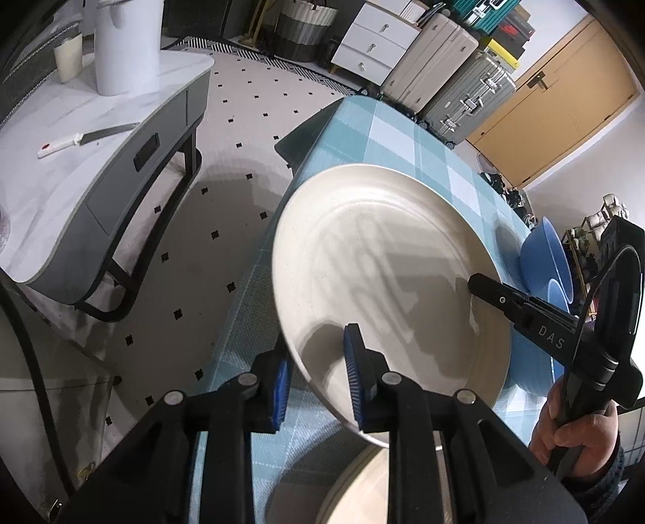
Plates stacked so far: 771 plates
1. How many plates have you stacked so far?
I have stacked 771 plates so far.
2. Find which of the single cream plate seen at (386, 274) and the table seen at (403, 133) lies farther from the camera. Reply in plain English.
It would be the table.
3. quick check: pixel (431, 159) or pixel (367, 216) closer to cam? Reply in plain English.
Pixel (367, 216) is closer to the camera.
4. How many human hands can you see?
One hand
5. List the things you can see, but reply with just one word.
Plates
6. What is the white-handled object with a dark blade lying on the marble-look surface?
A knife
